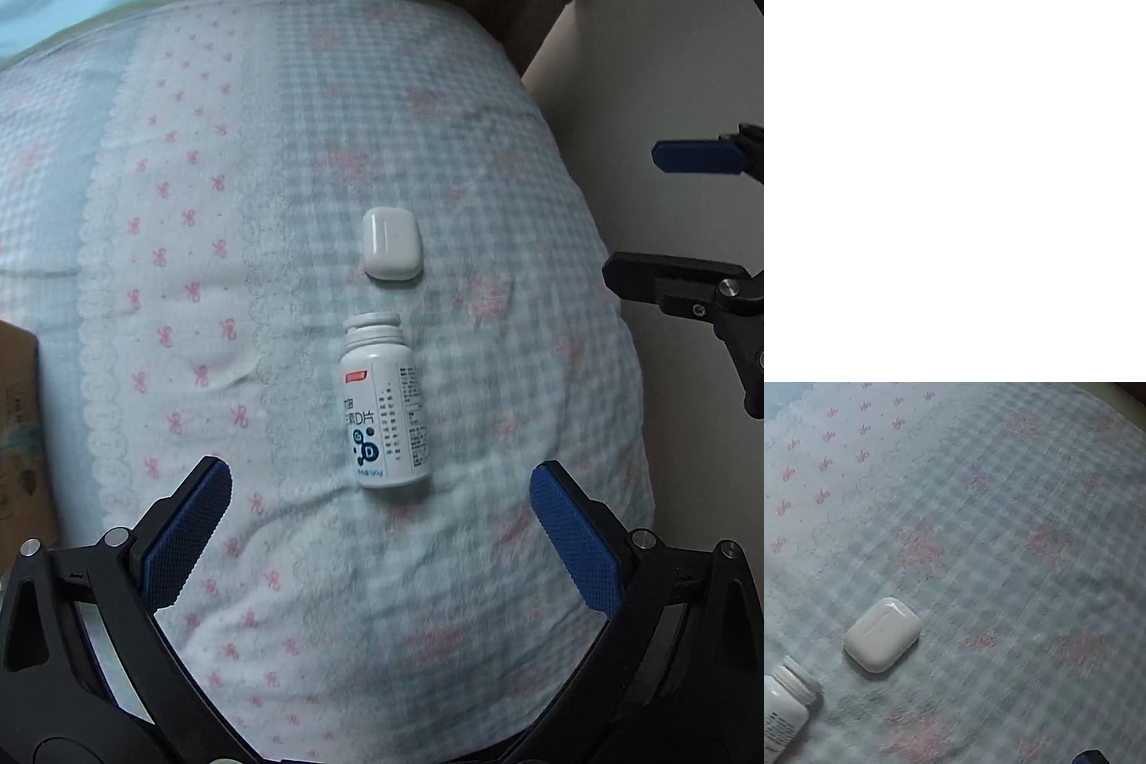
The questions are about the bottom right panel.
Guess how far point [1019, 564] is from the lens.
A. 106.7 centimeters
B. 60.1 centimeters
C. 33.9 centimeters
C.
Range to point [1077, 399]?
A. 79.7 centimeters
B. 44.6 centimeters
B.
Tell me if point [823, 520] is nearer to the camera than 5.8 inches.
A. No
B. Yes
A.
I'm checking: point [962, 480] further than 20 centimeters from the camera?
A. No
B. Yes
B.
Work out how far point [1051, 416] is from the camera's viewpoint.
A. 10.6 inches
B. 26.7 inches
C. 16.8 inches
C.
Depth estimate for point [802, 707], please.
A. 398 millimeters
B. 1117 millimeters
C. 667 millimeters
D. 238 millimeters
D.
